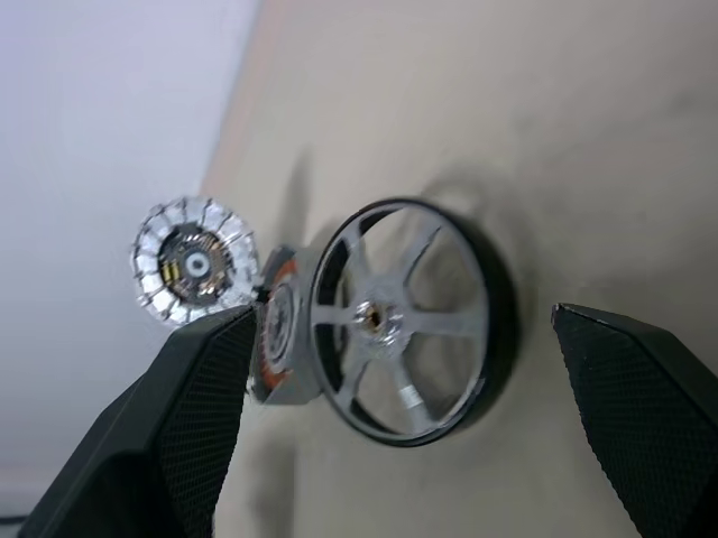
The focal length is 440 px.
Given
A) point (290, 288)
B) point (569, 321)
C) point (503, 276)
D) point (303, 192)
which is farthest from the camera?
point (303, 192)

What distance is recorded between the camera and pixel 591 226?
11.1 cm

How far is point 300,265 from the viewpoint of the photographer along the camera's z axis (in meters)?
0.23

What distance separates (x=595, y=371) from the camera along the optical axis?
8.4cm

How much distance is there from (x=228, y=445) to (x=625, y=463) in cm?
7.0

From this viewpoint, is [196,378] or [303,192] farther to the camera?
[303,192]

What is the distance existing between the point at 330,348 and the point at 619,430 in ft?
0.34

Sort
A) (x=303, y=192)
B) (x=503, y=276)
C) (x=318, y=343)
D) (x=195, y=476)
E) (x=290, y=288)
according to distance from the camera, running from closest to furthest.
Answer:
(x=195, y=476)
(x=503, y=276)
(x=318, y=343)
(x=290, y=288)
(x=303, y=192)

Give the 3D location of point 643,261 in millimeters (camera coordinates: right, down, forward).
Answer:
(66, -2, 101)

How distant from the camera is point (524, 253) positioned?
0.13m

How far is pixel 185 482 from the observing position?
0.06 metres

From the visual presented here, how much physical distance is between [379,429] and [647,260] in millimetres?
84

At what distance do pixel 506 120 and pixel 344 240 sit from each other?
66 mm

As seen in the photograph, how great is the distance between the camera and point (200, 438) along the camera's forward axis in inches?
2.68

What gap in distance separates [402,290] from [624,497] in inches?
2.86

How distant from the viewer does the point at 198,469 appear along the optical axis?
6.7cm

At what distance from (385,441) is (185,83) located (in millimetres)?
686

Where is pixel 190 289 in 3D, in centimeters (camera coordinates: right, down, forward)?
(-11.1, 1.2, 29.7)

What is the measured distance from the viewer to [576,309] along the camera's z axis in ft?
0.30

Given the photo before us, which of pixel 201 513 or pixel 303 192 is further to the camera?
pixel 303 192

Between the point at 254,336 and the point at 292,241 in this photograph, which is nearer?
the point at 254,336

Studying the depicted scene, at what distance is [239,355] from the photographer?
3.49 inches

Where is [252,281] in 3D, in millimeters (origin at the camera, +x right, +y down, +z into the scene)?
(-66, 7, 286)
